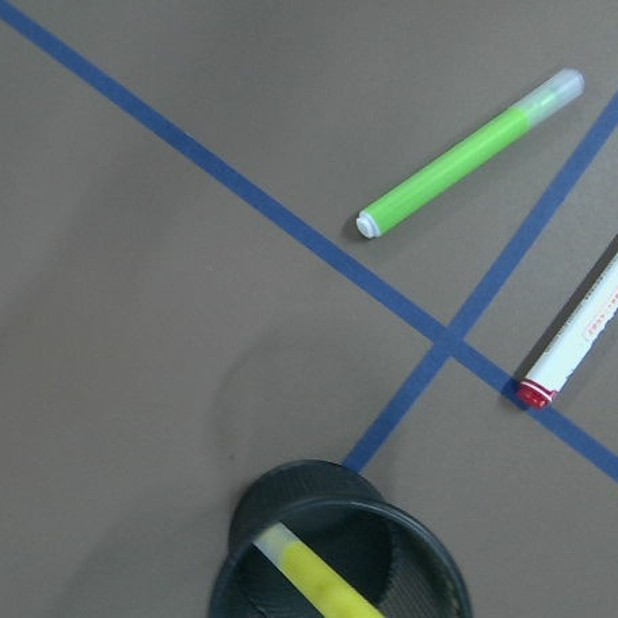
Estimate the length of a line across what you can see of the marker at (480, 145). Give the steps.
True size ~ 13.7 cm
Endpoints: (359, 231), (580, 76)
Apparent size = sqrt((580 - 359)**2 + (231 - 76)**2) = 270 px
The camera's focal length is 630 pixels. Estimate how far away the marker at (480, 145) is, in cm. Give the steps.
Distance = focal length * true size / apparent size = 630 * 13.7 / 270 = 32.0 cm
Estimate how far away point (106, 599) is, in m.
0.316
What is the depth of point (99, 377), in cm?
32.6
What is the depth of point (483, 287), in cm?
32.0
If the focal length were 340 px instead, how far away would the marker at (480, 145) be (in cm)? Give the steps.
Distance = focal length * true size / apparent size = 340 * 13.7 / 270 = 17.3 cm
